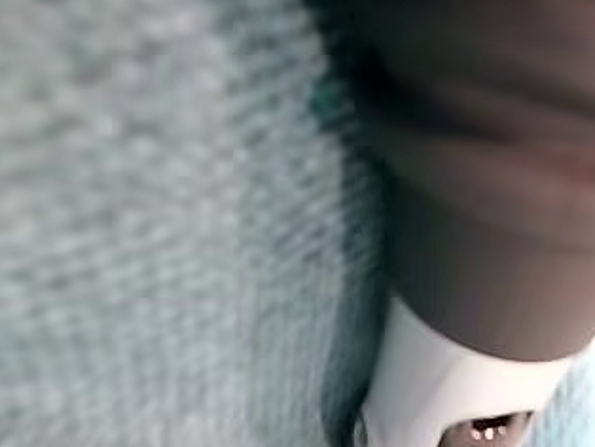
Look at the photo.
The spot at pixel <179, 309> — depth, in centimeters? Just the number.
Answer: 7.6
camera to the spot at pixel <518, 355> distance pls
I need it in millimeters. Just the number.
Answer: 84
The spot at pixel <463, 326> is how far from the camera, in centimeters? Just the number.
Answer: 8.4
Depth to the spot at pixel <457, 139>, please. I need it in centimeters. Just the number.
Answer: 7.4
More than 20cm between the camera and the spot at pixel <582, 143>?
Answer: No.
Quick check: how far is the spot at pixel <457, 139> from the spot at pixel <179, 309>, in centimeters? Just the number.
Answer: 4.3
